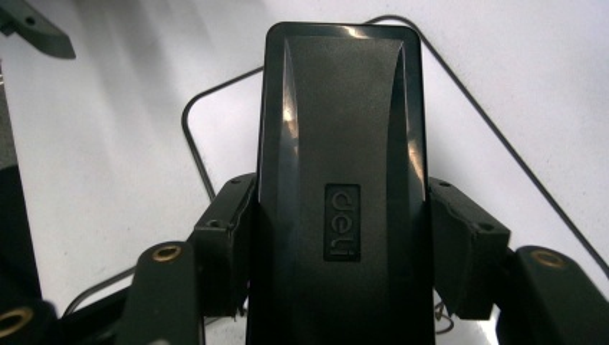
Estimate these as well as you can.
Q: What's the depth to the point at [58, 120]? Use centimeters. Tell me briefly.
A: It's 19.7 centimetres away.
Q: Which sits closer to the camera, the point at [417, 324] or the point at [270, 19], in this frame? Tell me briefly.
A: The point at [417, 324] sits closer.
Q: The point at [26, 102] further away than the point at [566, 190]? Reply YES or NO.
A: YES
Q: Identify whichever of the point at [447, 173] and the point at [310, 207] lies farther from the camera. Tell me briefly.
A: The point at [447, 173] is more distant.
